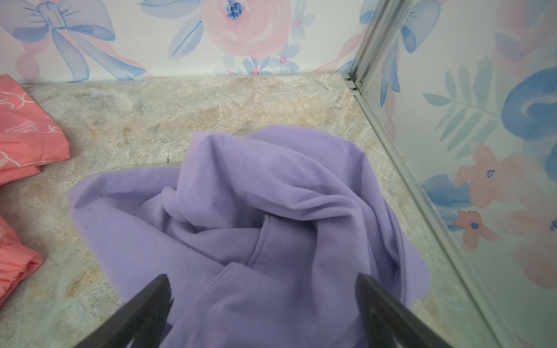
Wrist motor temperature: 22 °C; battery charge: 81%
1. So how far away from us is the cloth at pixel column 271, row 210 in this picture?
Approx. 15.4 centimeters.
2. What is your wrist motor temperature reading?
22 °C
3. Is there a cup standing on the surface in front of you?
No, there is no cup on the surface.
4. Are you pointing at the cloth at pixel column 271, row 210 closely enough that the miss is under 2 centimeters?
Yes.
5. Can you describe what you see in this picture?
A crumpled purple cloth lies on a stone-patterned surface between walls with a floral and bow pattern, with red fabric at the left edge and dark gripper fingers at the bottom.
